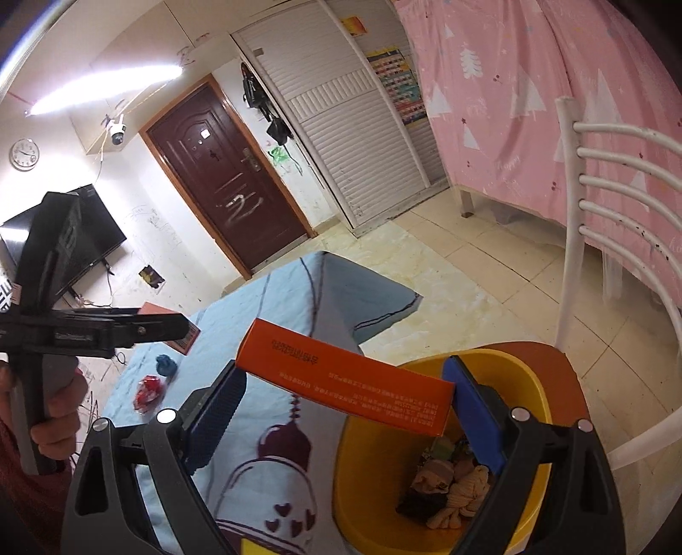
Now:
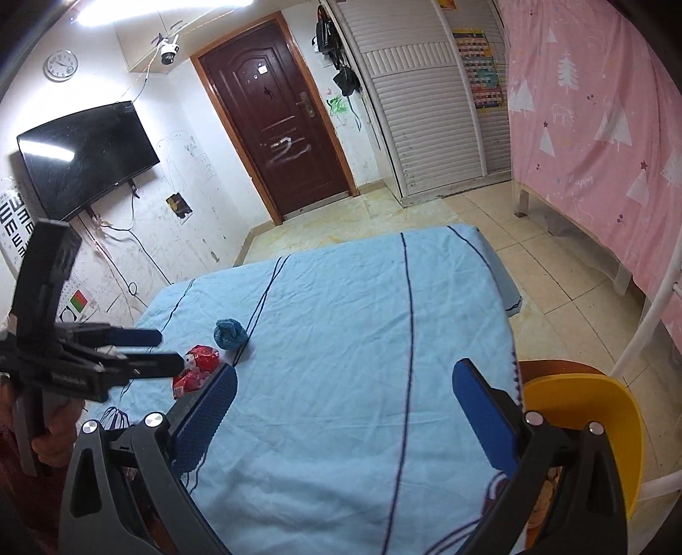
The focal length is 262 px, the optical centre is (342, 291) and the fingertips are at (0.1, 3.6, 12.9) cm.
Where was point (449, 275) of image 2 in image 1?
[283, 296]
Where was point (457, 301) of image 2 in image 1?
[280, 314]
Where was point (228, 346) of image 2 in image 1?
[164, 373]
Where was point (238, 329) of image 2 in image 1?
[168, 361]
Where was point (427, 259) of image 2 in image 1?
[275, 289]
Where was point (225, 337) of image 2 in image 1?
[160, 367]
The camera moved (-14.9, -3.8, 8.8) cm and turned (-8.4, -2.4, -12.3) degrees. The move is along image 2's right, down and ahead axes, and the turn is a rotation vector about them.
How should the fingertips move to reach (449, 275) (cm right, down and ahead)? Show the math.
Match in image 1: (283, 296)
Lens distortion: small
Corrected for the turn = (283, 296) rotated by (8.4, 2.4, 12.3) degrees = (298, 246)
Disparity in x = 298 - 449 = -151 px
Pixels from centre = 298 - 342 = -44 px
Depth = (focal length * move right - pixels from centre * move ahead) / disparity = (262 * (-14.9) - (-44) * 8.8) / (-151) = (-3903.8 - (-387.2)) / (-151) = -3516.6 / (-151) = 23.3 cm
Right of the camera: about 10.2 cm
Down from the camera: about -1.5 cm
From the fingertips = (right, down, depth) - fingertips = (10.2, -1.5, 23.3) - (0.1, 3.6, 12.9) = (10.1, -5.1, 10.4) cm
Would closing now pinch that exact spot? no
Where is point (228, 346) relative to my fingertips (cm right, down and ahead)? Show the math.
Match in image 1: (164, 373)
Lens distortion: too large to triangulate
Depth: about 23.8 cm
Right of the camera: about -11.3 cm
Down from the camera: about 5.5 cm
From the fingertips = (right, down, depth) - fingertips = (-11.3, 5.5, 23.8) - (0.1, 3.6, 12.9) = (-11.4, 1.9, 10.9) cm
Would closing now pinch that exact spot? no
